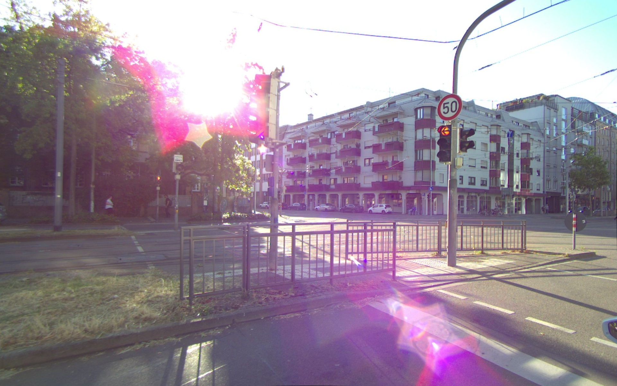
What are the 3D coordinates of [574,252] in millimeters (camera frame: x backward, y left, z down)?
(-8839, -7366, 1525)

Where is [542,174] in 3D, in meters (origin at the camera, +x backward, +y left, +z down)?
(-64.18, -46.98, -4.05)

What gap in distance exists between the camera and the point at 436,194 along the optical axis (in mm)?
46573

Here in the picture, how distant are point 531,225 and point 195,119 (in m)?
24.1

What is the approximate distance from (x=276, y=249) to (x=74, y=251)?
5501 millimetres

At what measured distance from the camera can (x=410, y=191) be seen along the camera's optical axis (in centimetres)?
4999

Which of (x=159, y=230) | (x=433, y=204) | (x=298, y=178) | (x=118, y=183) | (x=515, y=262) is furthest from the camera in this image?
(x=298, y=178)

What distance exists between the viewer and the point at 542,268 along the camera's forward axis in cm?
680

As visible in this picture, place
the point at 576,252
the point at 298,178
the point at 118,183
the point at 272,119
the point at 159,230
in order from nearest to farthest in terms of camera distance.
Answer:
the point at 272,119 < the point at 576,252 < the point at 159,230 < the point at 118,183 < the point at 298,178

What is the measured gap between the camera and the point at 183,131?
2388 cm

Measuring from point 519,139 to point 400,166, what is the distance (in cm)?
2893

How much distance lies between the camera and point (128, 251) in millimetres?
8936

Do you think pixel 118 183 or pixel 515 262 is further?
pixel 118 183

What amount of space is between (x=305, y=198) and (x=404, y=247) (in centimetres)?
5137

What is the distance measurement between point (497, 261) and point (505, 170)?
5790cm

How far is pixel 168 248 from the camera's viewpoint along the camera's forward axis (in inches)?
373

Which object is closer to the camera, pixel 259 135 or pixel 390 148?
pixel 259 135

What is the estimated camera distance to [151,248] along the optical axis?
9420mm

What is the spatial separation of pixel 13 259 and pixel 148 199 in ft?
60.4

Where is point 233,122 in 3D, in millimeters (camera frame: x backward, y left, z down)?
(-23858, 5806, -5259)

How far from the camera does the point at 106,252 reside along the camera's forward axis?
8.74 meters

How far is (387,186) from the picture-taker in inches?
1904

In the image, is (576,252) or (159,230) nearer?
(576,252)
